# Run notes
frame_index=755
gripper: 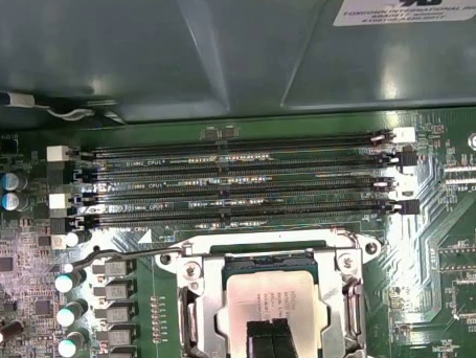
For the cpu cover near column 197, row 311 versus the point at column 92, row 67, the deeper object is the cpu cover near column 197, row 311.
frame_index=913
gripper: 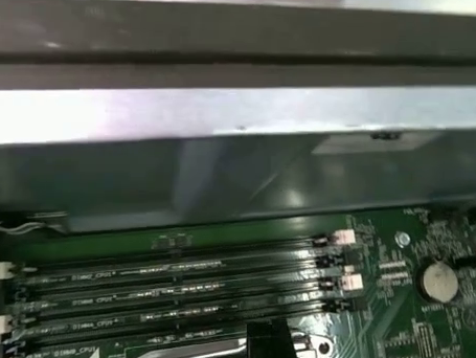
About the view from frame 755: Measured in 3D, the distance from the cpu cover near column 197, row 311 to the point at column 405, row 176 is 107 mm.
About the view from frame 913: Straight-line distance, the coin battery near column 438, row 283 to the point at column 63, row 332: 179 mm.
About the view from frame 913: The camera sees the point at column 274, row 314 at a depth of 193 mm.
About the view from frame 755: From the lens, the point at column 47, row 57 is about 110 mm away.
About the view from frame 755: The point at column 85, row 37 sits 96 mm from the camera.
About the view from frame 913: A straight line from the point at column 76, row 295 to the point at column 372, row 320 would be 139 mm long.
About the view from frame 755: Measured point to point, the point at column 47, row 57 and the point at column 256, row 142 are 100 mm apart.
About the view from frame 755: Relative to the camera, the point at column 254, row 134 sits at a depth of 191 mm.
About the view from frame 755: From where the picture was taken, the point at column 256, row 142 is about 190 mm away.
